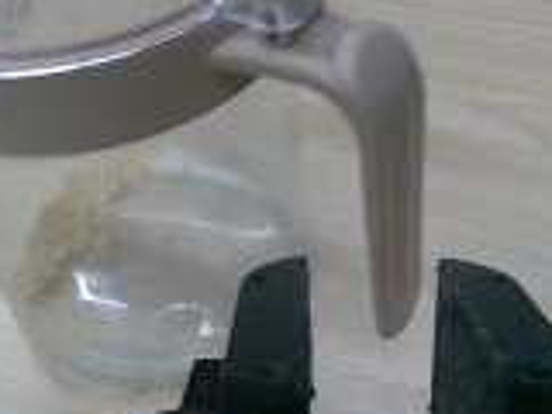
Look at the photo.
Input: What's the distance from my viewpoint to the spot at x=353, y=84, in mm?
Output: 112
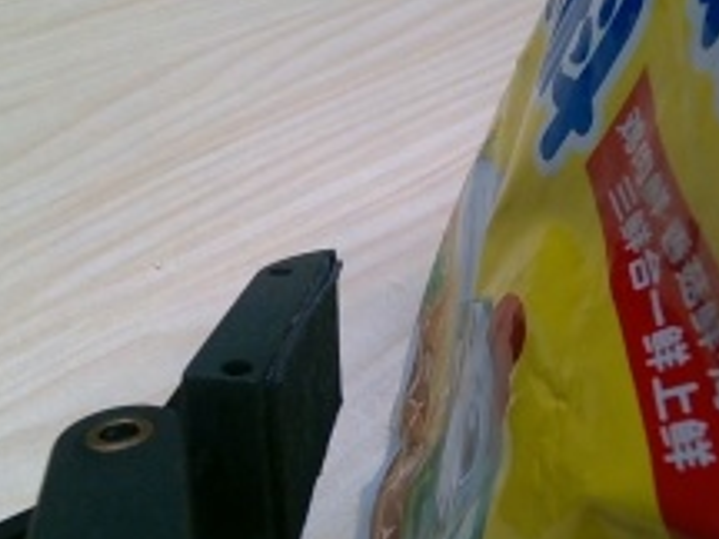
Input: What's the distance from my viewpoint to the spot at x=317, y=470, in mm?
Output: 105
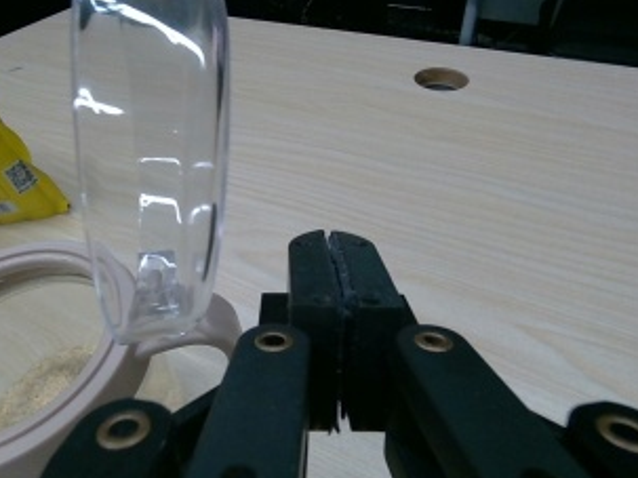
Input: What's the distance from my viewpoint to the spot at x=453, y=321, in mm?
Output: 241
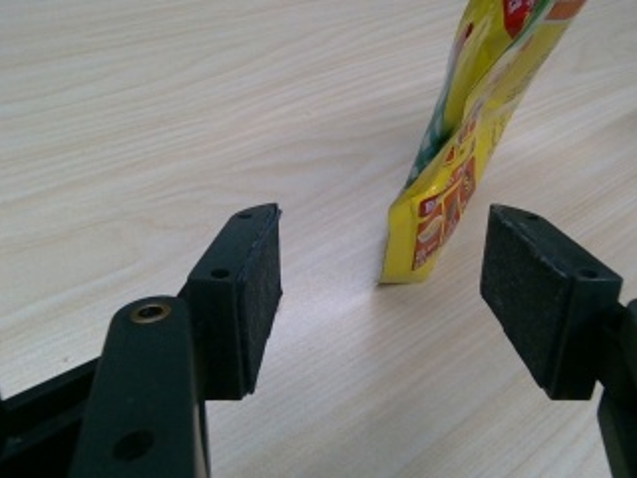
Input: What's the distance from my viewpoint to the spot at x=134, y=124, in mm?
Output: 244
